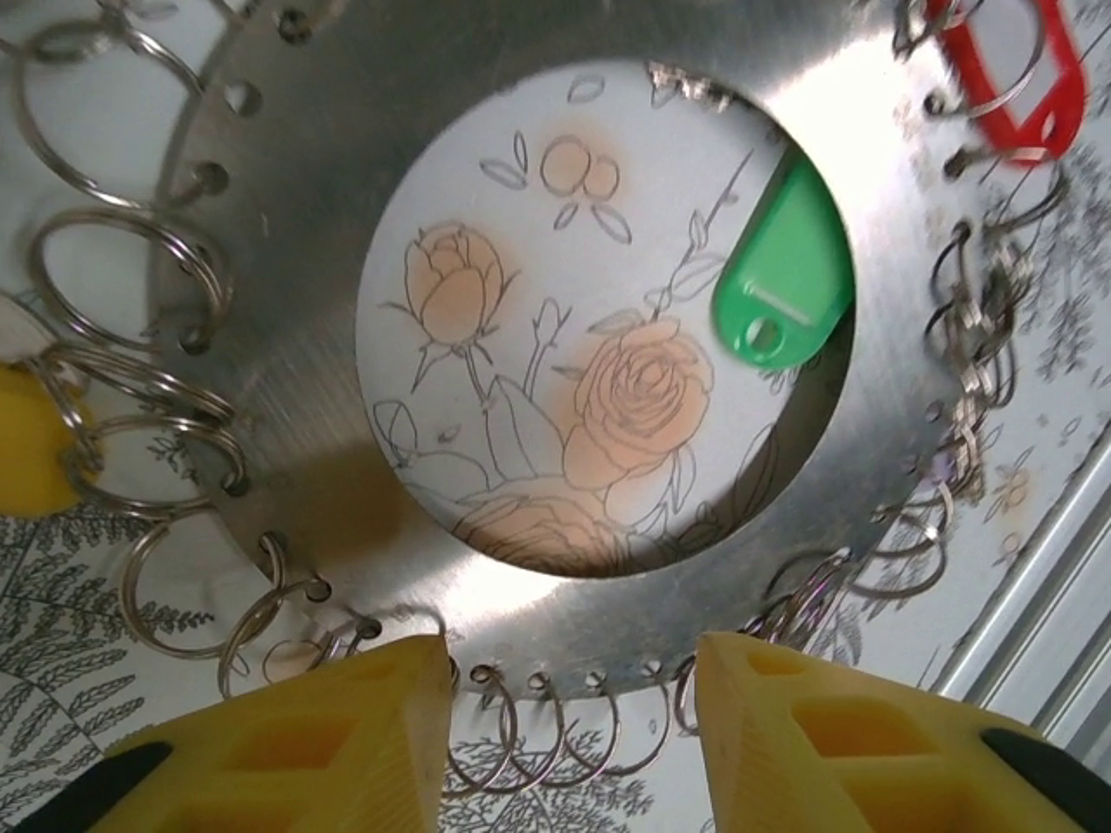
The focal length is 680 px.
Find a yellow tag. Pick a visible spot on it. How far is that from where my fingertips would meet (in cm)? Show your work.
Where the fingertips would meet: at (574, 664), depth ≈ 9.4 cm
Yellow tag: at (37, 490), depth ≈ 9.7 cm
Forward = object depth - fingertip depth = 9.7 - 9.4 = 0.3 cm
Right of the fingertips ≈ -7.8 cm
Down from the fingertips ≈ -2.4 cm
Total distance = √(forward² + right² + down²) = √(0.3² + (-7.8)² + (-2.4)²) = 8.2 cm
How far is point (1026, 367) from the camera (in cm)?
14.8
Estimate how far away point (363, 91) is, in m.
0.097
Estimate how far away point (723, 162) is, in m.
0.116
